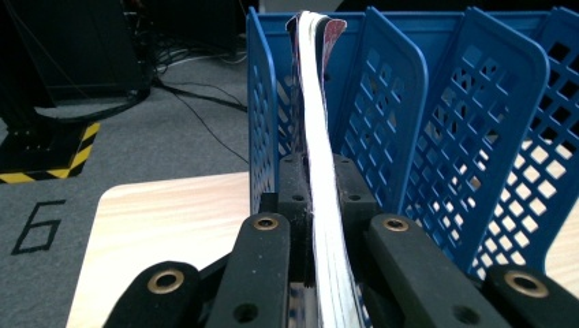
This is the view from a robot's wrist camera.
Ranking the surface at x=563, y=40 and the surface at x=200, y=235 by distance from the camera, which comes out farther?

The surface at x=200, y=235.

Give a pixel on a blue perforated plastic file rack, and its distance along the optical axis in centimetres. Not visible? Then just say "None".

x=437, y=116, 27 cm

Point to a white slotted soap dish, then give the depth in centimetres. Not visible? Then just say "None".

None

